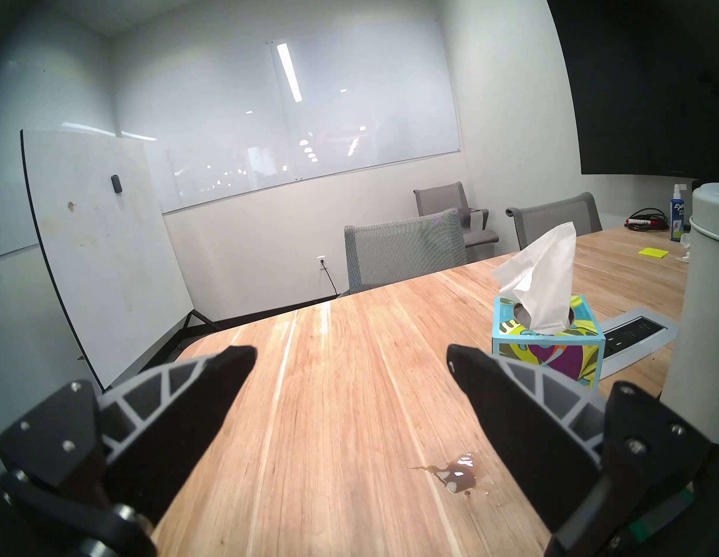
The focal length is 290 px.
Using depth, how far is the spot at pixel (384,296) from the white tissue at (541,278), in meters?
Around 0.548 m.
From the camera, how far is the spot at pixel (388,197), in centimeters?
Approximately 248.4 cm.
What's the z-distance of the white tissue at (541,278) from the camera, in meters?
It's about 0.279 m away.
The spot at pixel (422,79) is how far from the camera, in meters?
Its depth is about 2.258 m.
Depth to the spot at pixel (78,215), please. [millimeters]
Estimated at 1318 mm.
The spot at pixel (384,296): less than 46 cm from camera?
no
